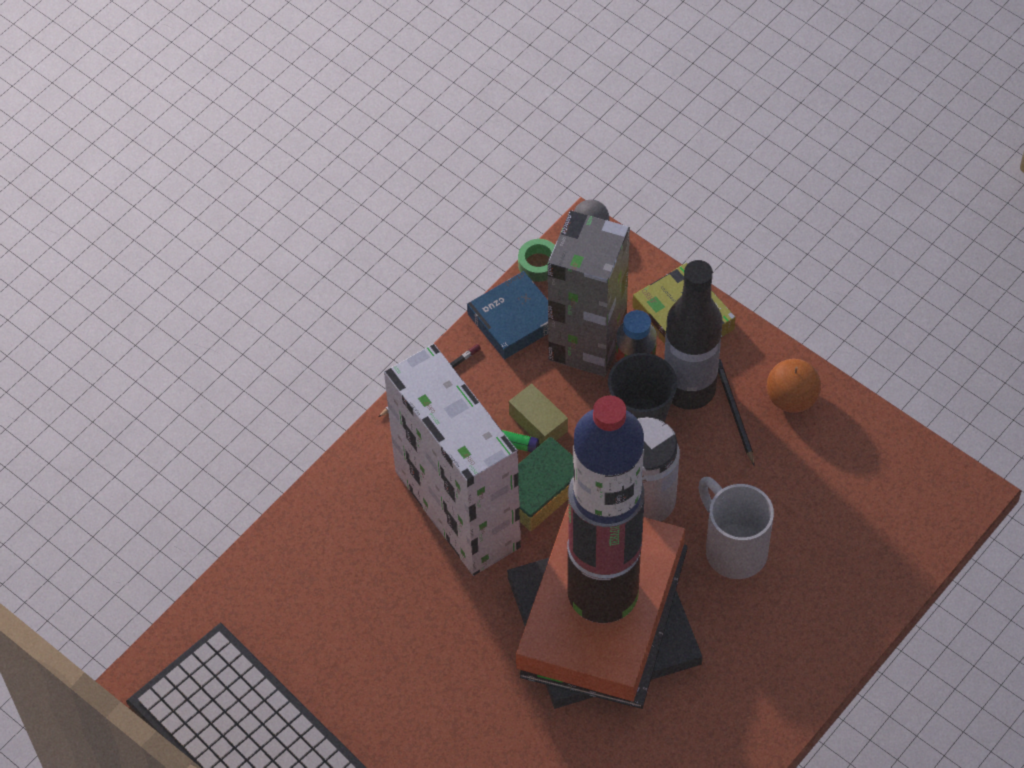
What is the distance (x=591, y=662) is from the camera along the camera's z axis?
2.623 meters

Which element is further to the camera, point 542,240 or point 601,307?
point 542,240

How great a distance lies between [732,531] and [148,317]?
1.365 metres

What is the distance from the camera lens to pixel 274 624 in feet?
8.945

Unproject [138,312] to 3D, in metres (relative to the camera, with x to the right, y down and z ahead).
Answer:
(-0.563, -0.108, 3.861)

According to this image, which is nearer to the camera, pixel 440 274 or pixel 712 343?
pixel 712 343

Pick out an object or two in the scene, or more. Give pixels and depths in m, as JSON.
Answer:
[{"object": "bottle", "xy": [608, 462], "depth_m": 2.361}]

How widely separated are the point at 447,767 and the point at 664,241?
1.444 meters

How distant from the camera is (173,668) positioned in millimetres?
2686

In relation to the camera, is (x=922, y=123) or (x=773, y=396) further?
(x=922, y=123)

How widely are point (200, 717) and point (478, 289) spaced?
134.0cm

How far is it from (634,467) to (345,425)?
1.413 m

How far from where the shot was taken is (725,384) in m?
2.863

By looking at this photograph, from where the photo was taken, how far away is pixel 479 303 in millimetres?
2907

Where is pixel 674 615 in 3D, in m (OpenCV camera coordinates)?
(0.171, 0.244, 2.700)

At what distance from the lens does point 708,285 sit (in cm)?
267.7

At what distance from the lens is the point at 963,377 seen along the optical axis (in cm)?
377.4

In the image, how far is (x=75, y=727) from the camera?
2473 millimetres
